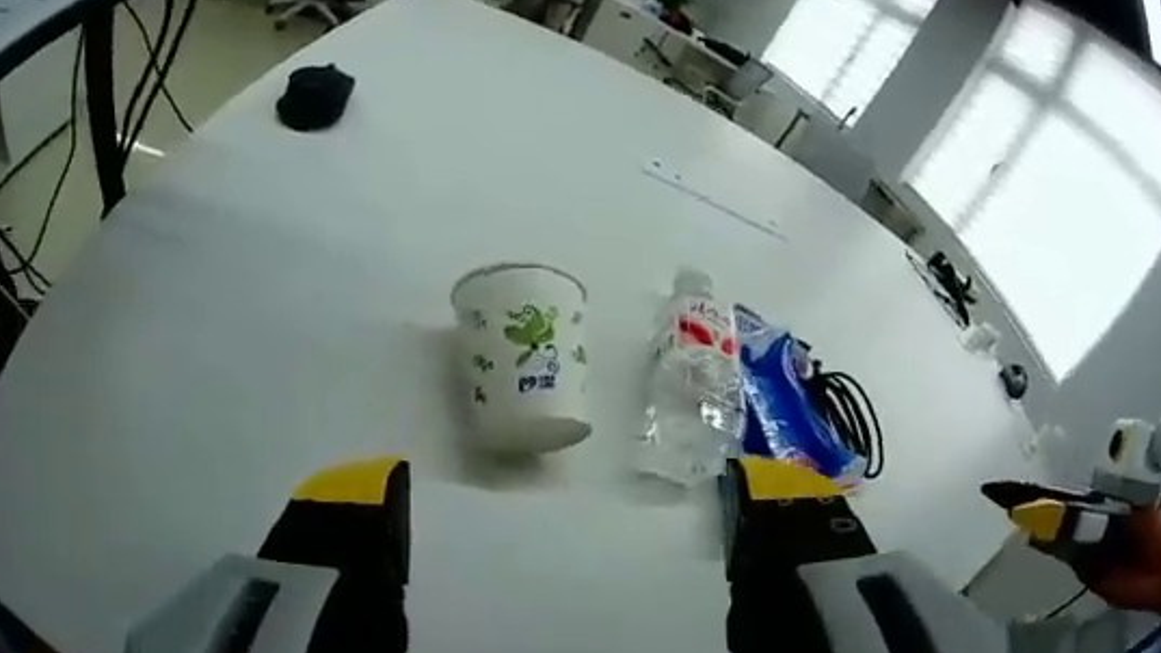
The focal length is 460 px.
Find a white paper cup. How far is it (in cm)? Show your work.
Position in the image: (522, 331)
Opposite edges: (517, 264), (524, 452)
Size in the image = sqrt((524 - 517)^2 + (452 - 264)^2) = 188 px
Physical size ≈ 9.1 cm
Distance = focal length * physical size / size in the image = 460 * 9.1 / 188 = 22.3 cm
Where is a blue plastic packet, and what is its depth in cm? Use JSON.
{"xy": [785, 429], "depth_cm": 28.6}
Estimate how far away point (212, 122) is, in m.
0.280
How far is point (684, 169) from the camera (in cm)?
64.9
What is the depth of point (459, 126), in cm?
44.1
